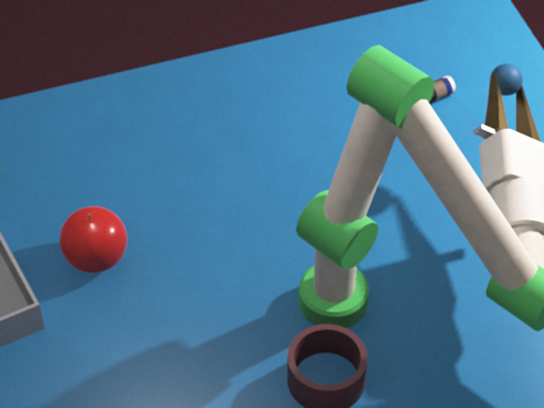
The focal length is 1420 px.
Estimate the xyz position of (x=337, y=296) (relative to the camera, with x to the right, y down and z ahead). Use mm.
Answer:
(78, 109, 1668)

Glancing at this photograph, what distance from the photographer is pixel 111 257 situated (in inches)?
67.41

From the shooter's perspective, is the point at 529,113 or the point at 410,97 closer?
the point at 410,97

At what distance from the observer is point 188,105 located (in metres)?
1.936

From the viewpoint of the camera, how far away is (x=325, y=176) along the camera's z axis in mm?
1853

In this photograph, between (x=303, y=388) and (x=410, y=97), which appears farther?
(x=303, y=388)

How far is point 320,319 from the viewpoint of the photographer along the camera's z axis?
66.14 inches

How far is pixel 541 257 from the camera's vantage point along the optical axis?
5.240 ft

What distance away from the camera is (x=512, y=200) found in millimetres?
1622

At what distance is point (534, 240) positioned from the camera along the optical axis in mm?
1605

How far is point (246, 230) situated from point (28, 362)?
0.324 meters

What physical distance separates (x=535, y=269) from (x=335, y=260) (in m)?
0.222

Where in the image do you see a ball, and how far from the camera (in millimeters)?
[508,78], 1725 millimeters

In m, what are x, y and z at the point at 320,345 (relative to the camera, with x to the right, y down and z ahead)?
(0.056, 0.166, 1.661)

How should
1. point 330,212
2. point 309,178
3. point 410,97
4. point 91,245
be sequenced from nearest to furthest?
point 410,97, point 330,212, point 91,245, point 309,178

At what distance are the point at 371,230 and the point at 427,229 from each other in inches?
8.53

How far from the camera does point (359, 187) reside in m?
1.553

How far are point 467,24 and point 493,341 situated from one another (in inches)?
21.79
